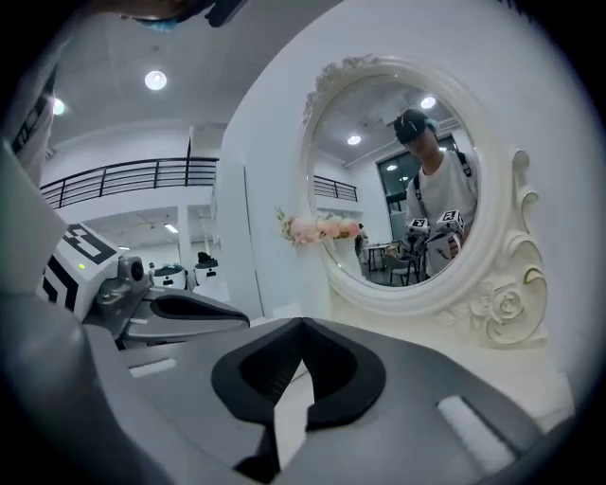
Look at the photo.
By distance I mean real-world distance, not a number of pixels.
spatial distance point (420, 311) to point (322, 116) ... 60.0 centimetres
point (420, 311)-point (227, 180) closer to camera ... point (420, 311)
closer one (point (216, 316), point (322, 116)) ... point (216, 316)
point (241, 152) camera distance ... 126.2 centimetres
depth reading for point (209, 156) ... 303.6 centimetres
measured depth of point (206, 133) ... 297.5 centimetres
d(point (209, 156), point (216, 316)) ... 448.7 centimetres
